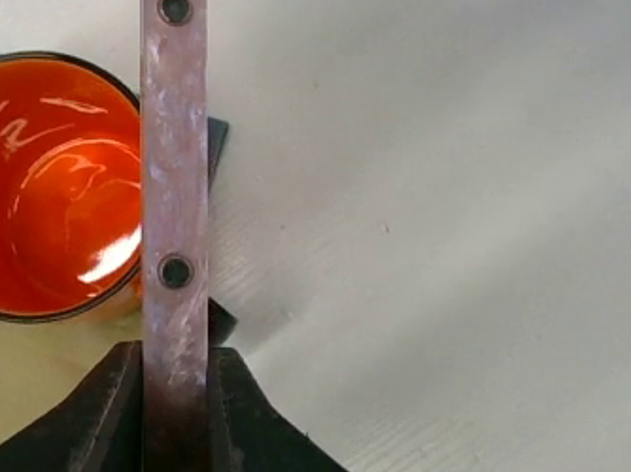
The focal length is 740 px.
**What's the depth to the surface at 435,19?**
That's 32.9 cm.

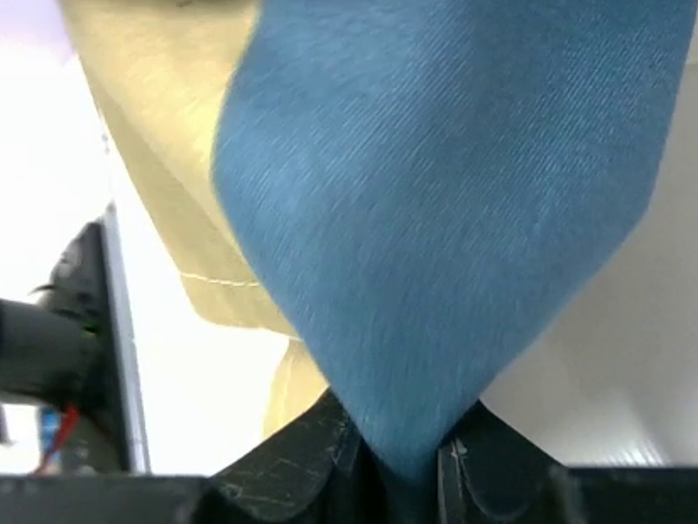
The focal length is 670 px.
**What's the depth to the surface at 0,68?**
That's 60.1 cm.

